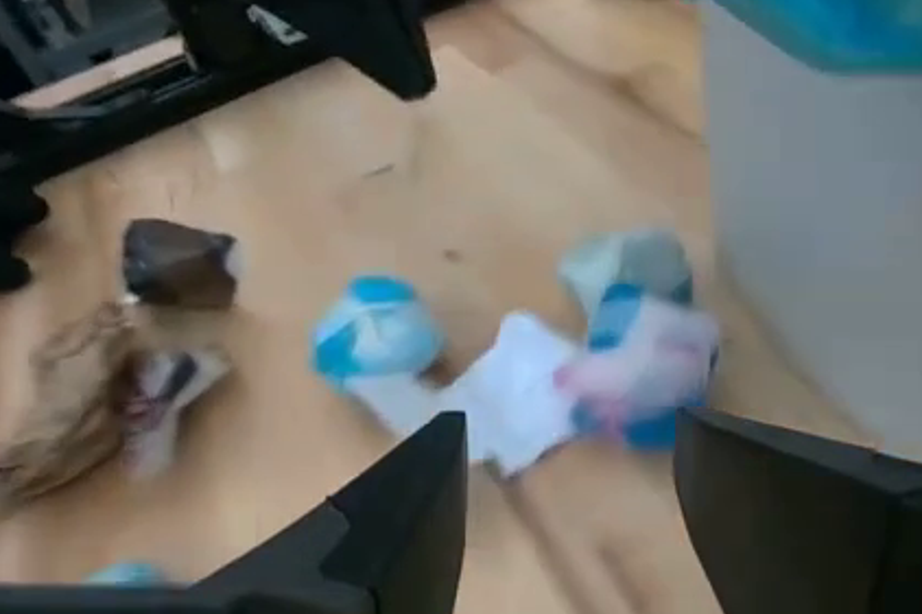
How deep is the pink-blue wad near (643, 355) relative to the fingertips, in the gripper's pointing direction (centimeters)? approximately 11.1cm
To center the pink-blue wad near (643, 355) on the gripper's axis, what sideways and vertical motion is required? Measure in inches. right 1.3in; down 1.4in
